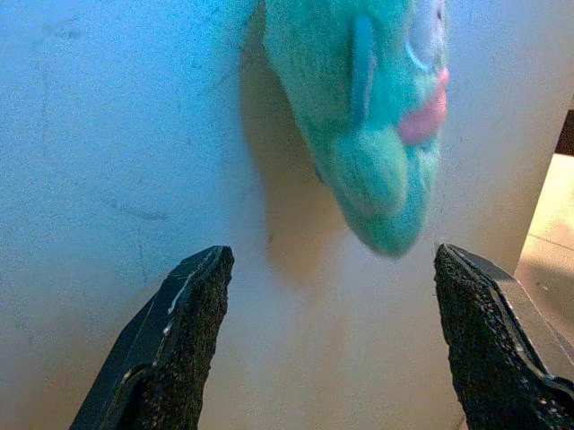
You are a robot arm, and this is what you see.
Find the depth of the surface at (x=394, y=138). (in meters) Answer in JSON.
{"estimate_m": 0.099}
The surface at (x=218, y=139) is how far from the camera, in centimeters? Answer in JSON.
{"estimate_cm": 12.0}
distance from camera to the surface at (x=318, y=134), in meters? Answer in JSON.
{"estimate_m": 0.102}
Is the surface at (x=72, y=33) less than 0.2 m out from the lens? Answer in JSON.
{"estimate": true}
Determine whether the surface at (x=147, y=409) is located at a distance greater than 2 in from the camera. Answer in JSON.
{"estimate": true}
